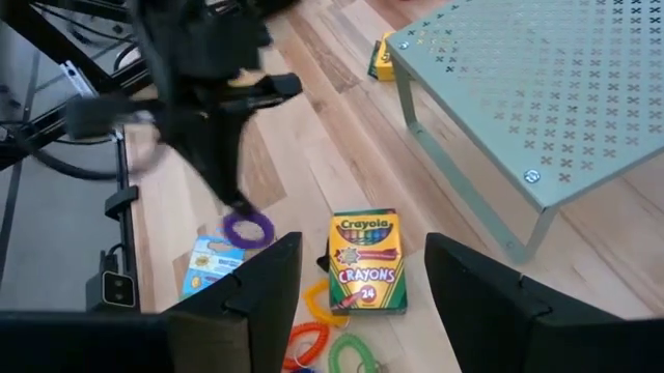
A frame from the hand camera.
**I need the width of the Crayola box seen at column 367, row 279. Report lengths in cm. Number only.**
7.1

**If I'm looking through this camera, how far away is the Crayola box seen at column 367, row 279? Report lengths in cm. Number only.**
32.3

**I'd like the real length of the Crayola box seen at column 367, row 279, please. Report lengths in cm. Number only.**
10.4

